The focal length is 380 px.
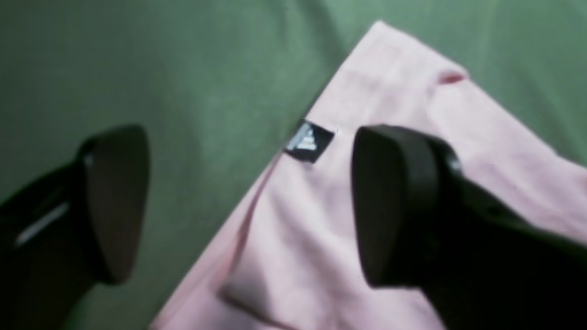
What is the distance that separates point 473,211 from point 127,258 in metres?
0.077

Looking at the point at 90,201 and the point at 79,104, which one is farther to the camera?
the point at 79,104

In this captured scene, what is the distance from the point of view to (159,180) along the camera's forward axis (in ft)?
0.527

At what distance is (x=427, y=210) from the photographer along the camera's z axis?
7.9 cm

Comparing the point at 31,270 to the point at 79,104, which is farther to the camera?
the point at 79,104

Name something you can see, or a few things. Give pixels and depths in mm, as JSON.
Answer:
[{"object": "black label", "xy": [309, 141], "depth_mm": 175}, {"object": "t-shirt", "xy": [304, 253], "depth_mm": 160}, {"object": "table", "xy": [9, 22], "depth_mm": 162}]

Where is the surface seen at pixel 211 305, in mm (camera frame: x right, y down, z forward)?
(-33, 56, 146)

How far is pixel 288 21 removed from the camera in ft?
0.702

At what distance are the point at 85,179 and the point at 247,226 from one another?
97mm

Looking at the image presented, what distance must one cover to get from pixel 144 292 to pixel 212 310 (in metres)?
0.028

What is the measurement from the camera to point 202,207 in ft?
0.535

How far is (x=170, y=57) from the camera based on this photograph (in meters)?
0.182

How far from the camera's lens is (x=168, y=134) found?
16.9 cm

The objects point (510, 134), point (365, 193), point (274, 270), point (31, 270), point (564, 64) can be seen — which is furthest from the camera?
point (564, 64)

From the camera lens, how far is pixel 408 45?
0.217 m

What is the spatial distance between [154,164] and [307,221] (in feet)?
0.233

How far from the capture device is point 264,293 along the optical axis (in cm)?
15.1

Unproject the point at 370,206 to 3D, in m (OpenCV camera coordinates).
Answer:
(0.019, 0.010, 0.095)
